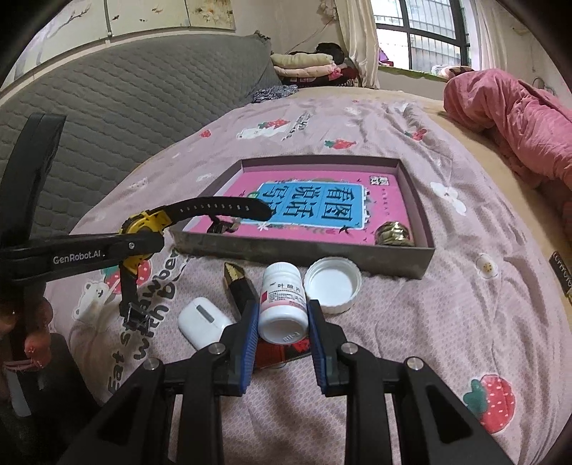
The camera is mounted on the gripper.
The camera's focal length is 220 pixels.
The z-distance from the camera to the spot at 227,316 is 0.202 m.
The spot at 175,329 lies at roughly 0.197 m from the camera.
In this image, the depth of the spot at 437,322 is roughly 0.144 m.
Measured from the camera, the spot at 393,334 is 0.154 m away.
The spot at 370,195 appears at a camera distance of 0.295 m.
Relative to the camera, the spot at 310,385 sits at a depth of 0.147 m.
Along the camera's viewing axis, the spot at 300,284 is 0.126 m out.
